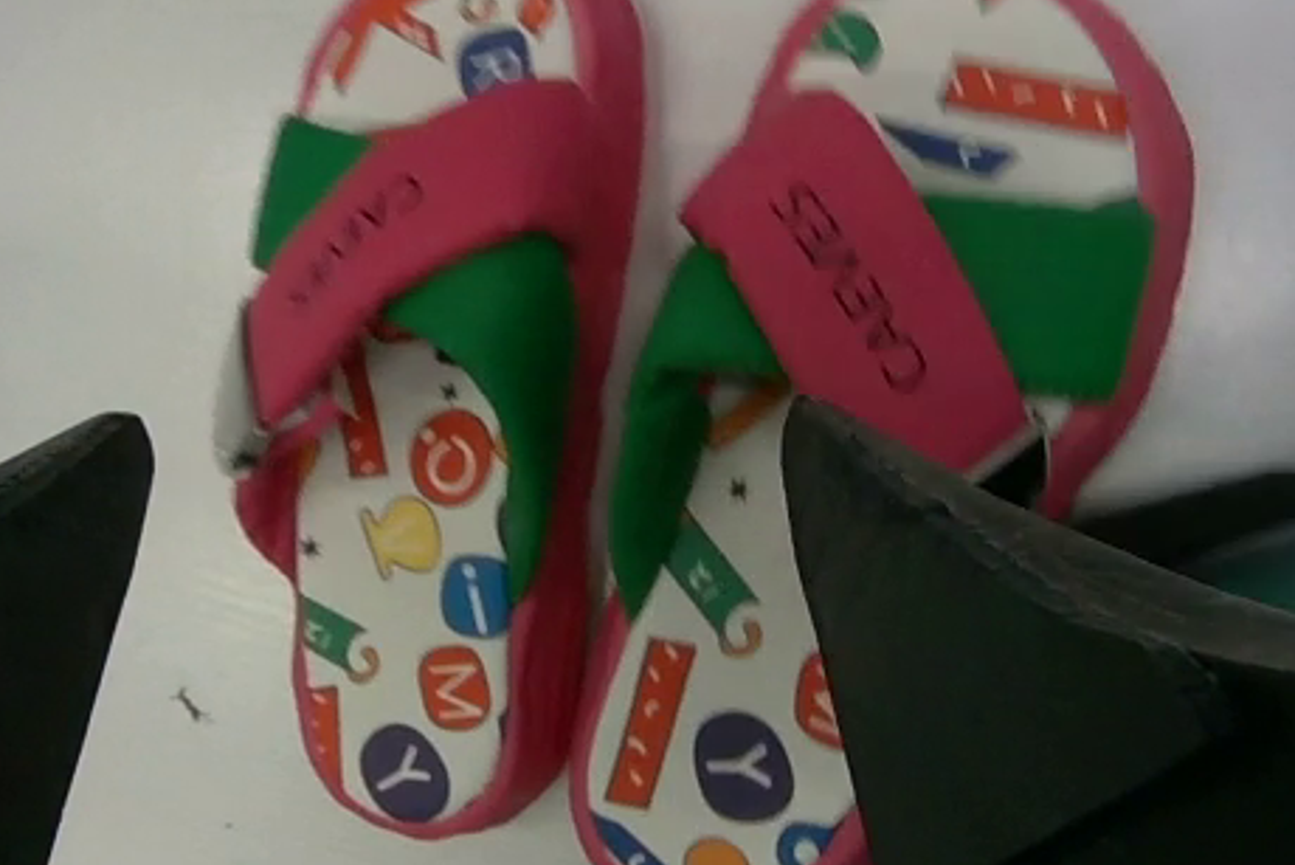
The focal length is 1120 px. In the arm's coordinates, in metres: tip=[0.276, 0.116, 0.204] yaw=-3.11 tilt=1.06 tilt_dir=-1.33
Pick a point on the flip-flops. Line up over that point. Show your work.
Flip-flops: at (440, 198)
Spot straight below the gripper: (643, 440)
Gap right in the image ≈ -0.043 m
Gap up in the image ≈ 0.055 m
Image right, in the arm's axes = (cos(yaw), sin(yaw)) = (cos(-3.11), sin(-3.11)) = (-1.000, -0.032)
Image up, in the arm's axes = (-sin(yaw), cos(yaw)) = (0.032, -1.000)
Move = gap right × image right + gap up × image up = -0.043 × (-1.000, -0.032) + 0.055 × (0.032, -1.000) = (0.045, -0.054) m
Target = tip + move = (0.276, 0.116) + (0.045, -0.054) = (0.321, 0.062) m
Length of the move = √(0.045² + (-0.054)²) = 0.070 m
Lined up before the move (within 0.02 m)? 0.070 ≥ 0.02, so no
